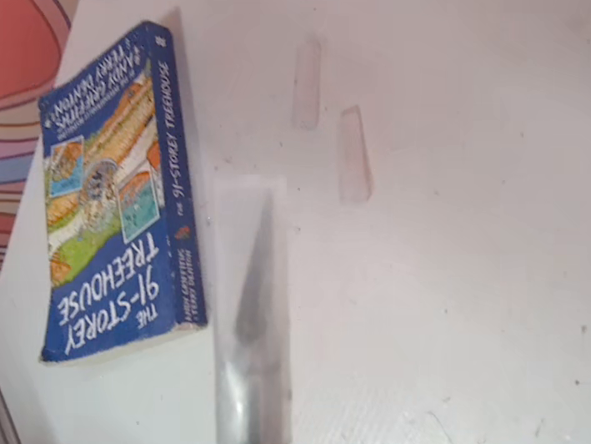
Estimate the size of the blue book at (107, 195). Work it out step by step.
Physical size ≈ 19.3 cm
Edges: (93, 63), (124, 344)
Size in the image = √((124 - 93)² + (344 - 63)²) = 283 px
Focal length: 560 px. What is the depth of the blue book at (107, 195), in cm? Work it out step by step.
Distance from the camera = focal length × physical size / size in the image = 560 × 19.3 / 283 = 38.2 cm
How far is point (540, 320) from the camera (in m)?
0.20
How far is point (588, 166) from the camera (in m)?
0.20
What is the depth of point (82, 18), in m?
0.52
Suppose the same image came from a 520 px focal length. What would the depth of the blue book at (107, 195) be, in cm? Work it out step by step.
Distance from the camera = focal length × physical size / size in the image = 520 × 19.3 / 283 = 35.5 cm
